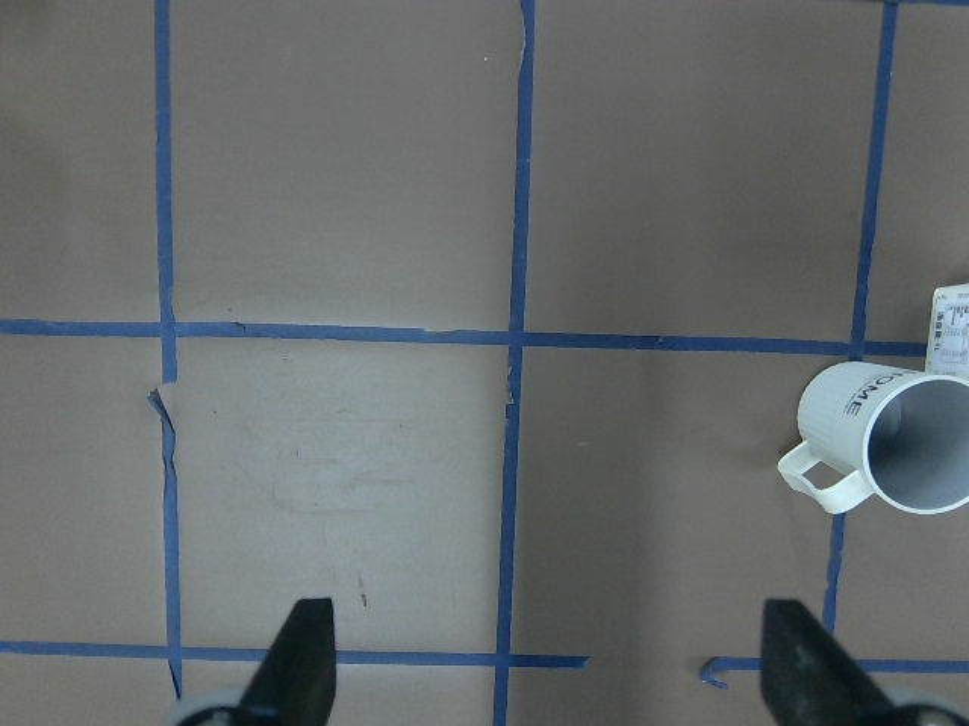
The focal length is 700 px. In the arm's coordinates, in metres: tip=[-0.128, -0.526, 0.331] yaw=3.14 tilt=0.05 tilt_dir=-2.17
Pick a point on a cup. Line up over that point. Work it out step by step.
Cup: at (889, 427)
Spot straight below the gripper: (498, 411)
Gap right in the image ≈ 0.277 m
Gap up in the image ≈ -0.019 m
Image right, in the arm's axes = (cos(yaw), sin(yaw)) = (cos(3.14), sin(3.14)) = (-1.000, 0.002)
Image up, in the arm's axes = (-sin(yaw), cos(yaw)) = (-0.002, -1.000)
Move = gap right * image right + gap up * image up = 0.277 * (-1.000, 0.002) + (-0.019) * (-0.002, -1.000) = (-0.277, 0.020) m
Goal = tip + move = (-0.128, -0.526) + (-0.277, 0.020) = (-0.405, -0.506) m
Distance to move = sqrt((-0.277)^2 + 0.020^2) = 0.278 m
Lined up already (within 0.02 m)? 0.278 >= 0.02, so no
